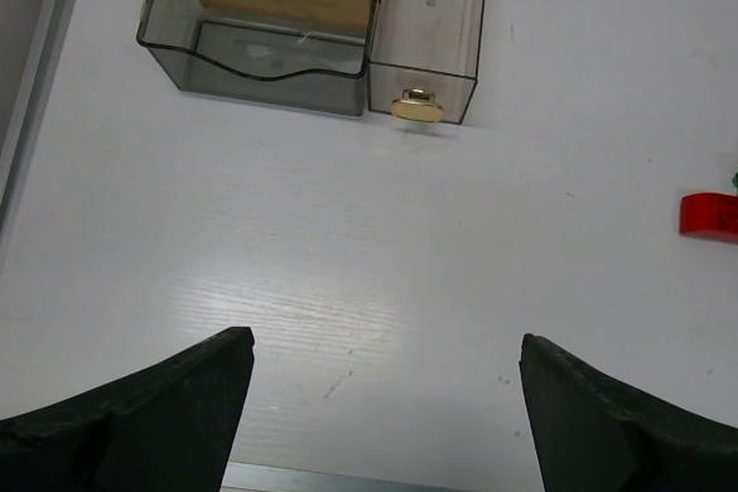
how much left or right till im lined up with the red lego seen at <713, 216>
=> Close to 9.7 in to the right.
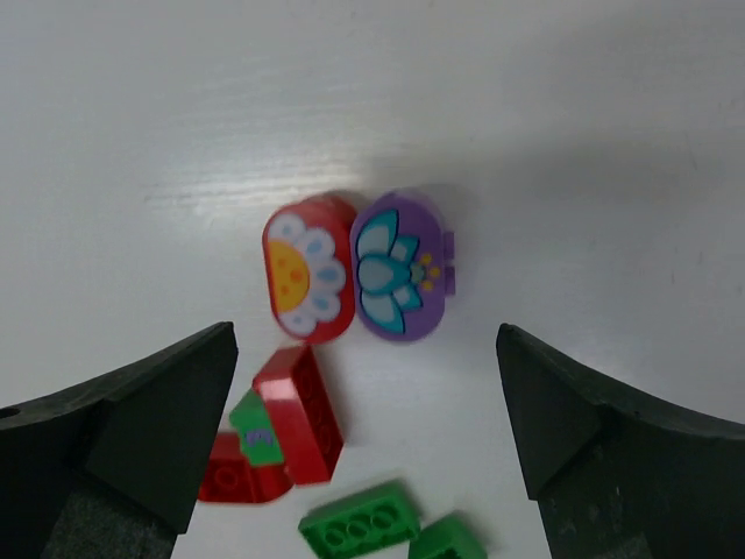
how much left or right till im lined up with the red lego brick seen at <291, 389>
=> Close to 1.4 in to the left.
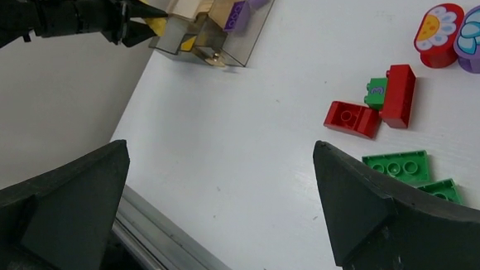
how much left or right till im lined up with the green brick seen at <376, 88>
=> Close to 6.5 in to the right.
